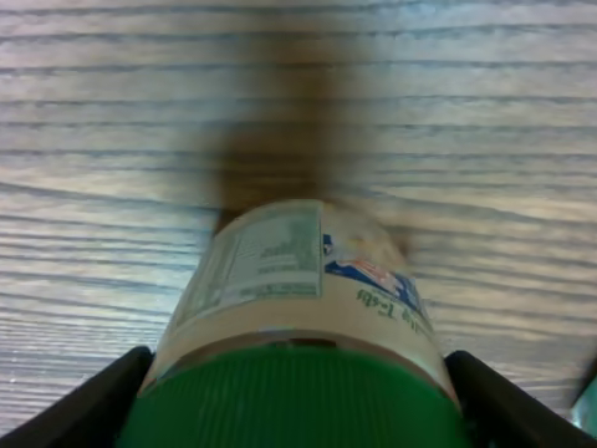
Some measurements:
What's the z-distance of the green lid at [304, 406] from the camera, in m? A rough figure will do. Roughly 0.06 m.
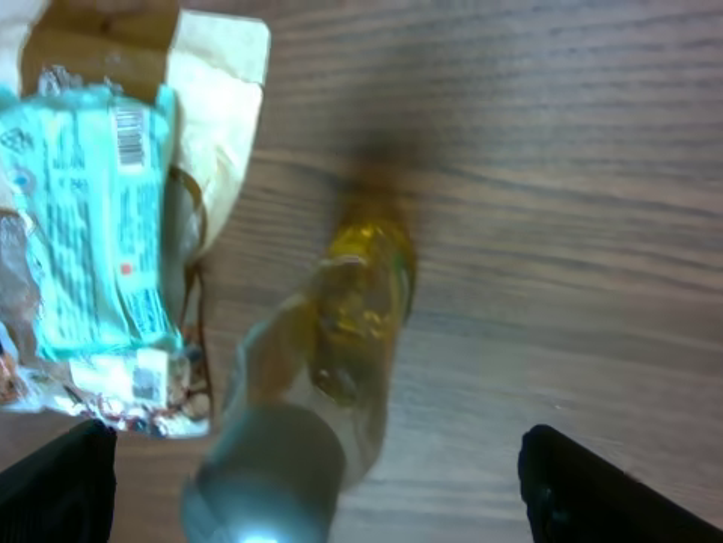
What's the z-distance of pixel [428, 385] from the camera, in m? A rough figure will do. Roughly 0.26 m.
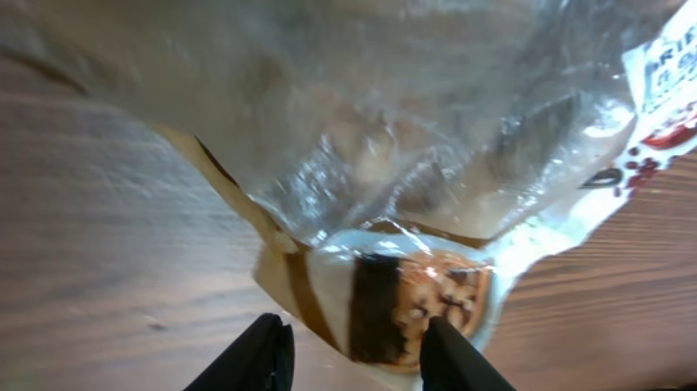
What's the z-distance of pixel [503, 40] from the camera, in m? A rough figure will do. Roughly 0.09 m.
